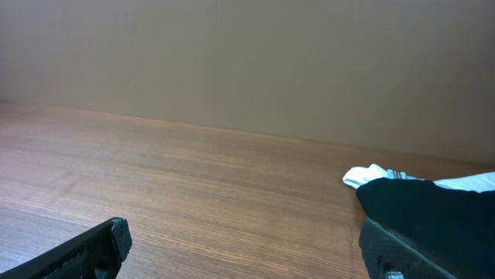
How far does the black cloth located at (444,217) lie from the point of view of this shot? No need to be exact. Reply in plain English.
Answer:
Relative to the camera, the black cloth located at (444,217) sits at a depth of 0.35 m.
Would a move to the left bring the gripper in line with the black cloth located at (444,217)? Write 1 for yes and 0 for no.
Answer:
0
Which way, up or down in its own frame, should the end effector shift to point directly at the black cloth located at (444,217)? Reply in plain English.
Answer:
In the end effector's frame, the vertical direction toward the black cloth located at (444,217) is down.
